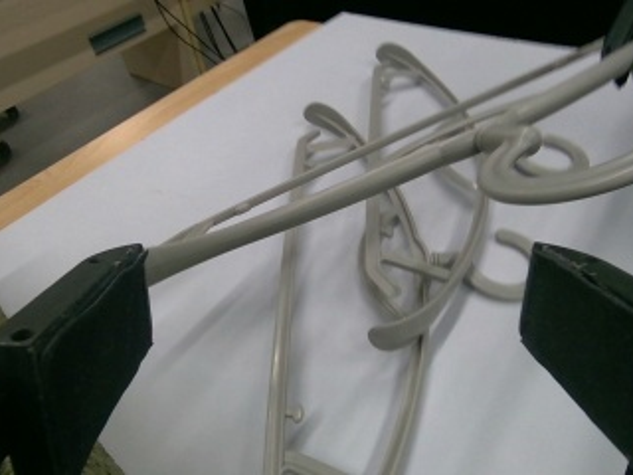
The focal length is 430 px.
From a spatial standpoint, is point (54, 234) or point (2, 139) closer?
point (54, 234)

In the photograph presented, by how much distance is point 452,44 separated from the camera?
0.562 metres

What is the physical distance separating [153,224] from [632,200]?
394mm

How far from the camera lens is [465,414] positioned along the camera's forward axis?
24.7 centimetres

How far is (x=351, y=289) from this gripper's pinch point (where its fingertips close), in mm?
203

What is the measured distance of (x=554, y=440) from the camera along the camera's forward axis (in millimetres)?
234

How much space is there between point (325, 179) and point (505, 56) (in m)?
0.298

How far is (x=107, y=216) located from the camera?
0.393m

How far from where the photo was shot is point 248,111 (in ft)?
1.637

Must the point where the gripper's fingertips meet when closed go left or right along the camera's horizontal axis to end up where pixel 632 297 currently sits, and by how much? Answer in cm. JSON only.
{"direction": "right", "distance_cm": 4.8}

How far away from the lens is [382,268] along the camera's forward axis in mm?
295

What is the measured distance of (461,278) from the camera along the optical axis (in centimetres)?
29.3

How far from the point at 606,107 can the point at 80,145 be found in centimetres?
171.0

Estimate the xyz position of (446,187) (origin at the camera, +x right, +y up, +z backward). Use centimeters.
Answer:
(11.1, 4.4, -37.9)

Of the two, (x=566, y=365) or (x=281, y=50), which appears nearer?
(x=566, y=365)

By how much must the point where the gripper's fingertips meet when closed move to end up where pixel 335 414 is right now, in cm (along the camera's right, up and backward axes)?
(0.8, -9.7, -13.9)

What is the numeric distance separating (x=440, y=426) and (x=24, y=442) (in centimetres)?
22.9

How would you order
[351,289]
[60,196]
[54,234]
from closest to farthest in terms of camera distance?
1. [351,289]
2. [54,234]
3. [60,196]

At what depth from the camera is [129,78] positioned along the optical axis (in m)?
1.977

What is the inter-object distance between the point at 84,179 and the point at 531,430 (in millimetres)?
442

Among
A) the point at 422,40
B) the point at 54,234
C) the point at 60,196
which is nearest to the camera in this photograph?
the point at 54,234

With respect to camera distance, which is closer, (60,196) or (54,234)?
(54,234)

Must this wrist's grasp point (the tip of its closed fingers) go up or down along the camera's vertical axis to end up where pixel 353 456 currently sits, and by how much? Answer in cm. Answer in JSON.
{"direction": "down", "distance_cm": 11.3}

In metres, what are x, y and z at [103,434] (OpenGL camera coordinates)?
(-0.130, -0.120, -0.253)

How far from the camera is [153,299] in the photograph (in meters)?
0.322

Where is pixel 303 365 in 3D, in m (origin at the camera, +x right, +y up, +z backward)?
(-0.009, -0.082, -0.277)

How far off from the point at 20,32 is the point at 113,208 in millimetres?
1173
